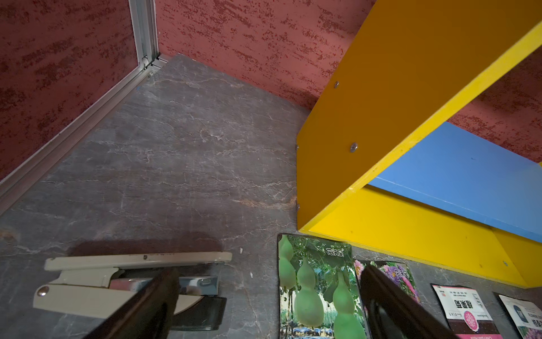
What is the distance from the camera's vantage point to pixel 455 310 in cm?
29.8

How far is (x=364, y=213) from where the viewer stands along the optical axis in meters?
0.337

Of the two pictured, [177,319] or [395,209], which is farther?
[395,209]

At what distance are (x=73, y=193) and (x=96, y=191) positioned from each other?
20 mm

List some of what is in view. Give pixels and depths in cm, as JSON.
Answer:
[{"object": "cream stapler", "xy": [126, 282], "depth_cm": 16.9}, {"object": "gourd packet", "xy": [317, 290], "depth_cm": 24.3}]

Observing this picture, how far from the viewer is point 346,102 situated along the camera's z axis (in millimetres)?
237

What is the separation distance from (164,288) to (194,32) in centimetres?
47.6

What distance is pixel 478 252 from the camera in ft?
1.255

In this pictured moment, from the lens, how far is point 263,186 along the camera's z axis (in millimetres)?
307

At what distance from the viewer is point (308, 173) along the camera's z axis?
295mm

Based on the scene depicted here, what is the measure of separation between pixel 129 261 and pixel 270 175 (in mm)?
212

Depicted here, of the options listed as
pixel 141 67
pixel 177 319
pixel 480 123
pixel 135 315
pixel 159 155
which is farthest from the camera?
pixel 480 123

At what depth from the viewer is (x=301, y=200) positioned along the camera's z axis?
29.9 cm

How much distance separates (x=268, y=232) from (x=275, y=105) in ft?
0.957

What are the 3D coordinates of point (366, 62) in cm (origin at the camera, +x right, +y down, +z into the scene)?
(11.1, -11.3, 21.7)

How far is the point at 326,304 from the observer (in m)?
0.237

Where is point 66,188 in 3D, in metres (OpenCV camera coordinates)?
(-0.229, 0.021, 0.215)

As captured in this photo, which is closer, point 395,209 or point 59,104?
point 59,104
